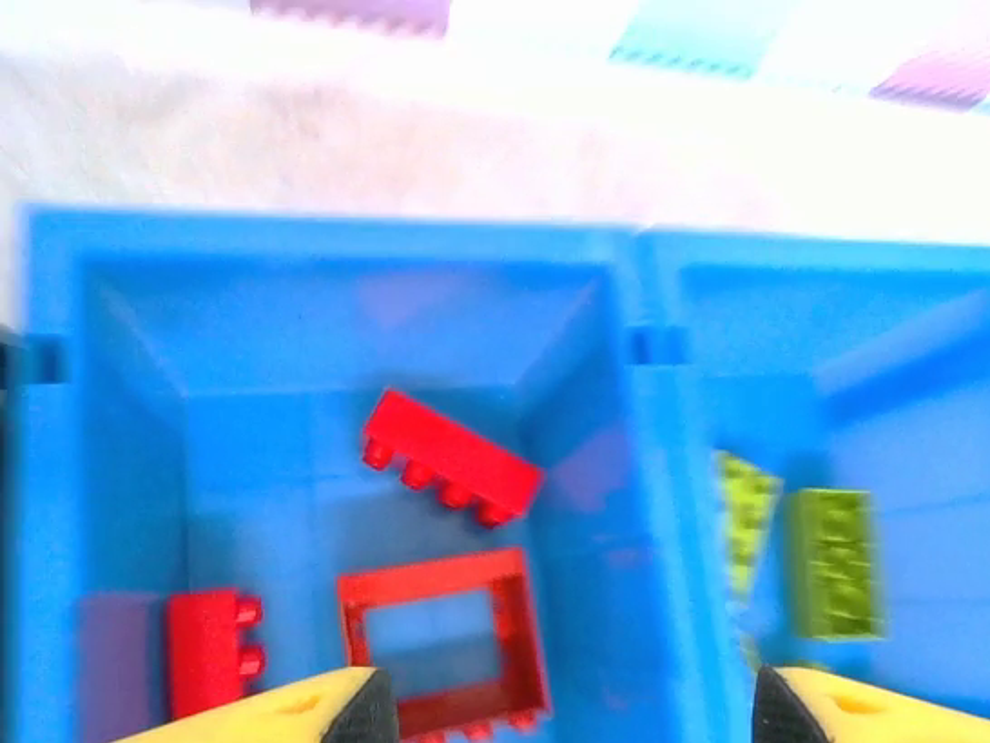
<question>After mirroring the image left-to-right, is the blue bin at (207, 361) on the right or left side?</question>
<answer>Right.</answer>
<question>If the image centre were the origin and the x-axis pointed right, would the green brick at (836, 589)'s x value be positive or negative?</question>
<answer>Positive.</answer>
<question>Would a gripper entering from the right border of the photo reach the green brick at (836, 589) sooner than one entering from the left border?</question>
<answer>Yes.</answer>
